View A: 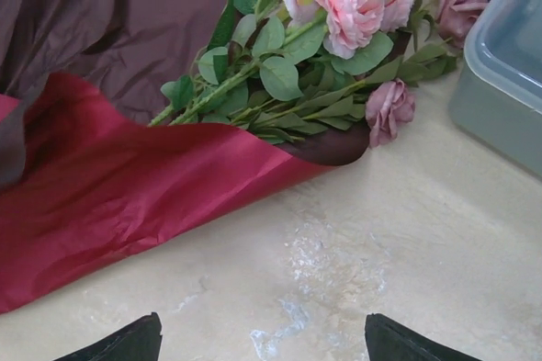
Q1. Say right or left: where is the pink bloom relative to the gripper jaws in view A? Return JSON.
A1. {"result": "right"}

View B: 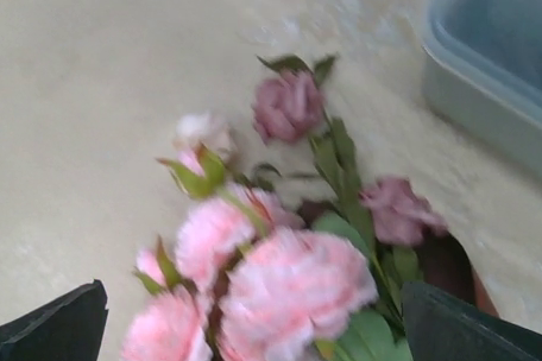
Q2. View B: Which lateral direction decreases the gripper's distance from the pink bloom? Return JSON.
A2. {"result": "right"}

